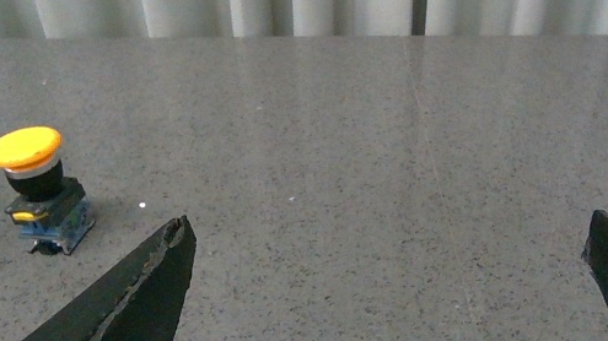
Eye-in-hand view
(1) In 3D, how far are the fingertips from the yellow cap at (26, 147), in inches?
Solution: 10.5
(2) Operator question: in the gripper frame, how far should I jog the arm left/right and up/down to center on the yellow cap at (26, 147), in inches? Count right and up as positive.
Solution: (-7.6, -3.5)
